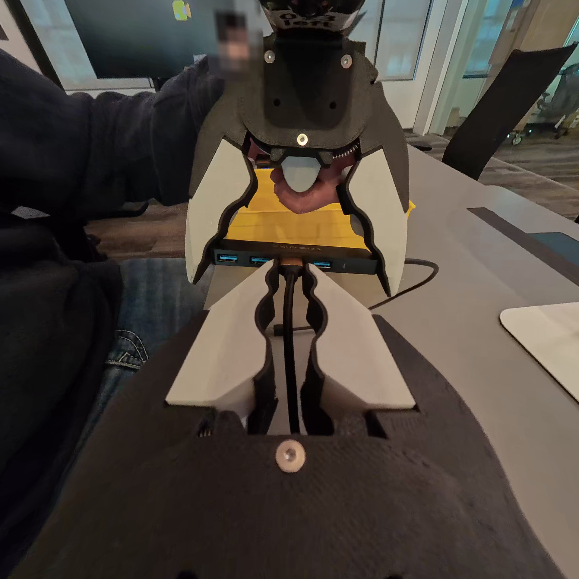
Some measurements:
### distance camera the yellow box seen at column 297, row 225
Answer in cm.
About 37.8 cm.

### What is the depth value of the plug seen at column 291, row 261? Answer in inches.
About 5.6 in.

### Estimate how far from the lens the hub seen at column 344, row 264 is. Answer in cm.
About 15.5 cm.

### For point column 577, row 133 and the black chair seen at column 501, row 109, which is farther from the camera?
Point column 577, row 133.

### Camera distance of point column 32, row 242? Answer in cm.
About 25.0 cm.

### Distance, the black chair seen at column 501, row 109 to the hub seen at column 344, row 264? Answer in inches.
About 53.1 in.

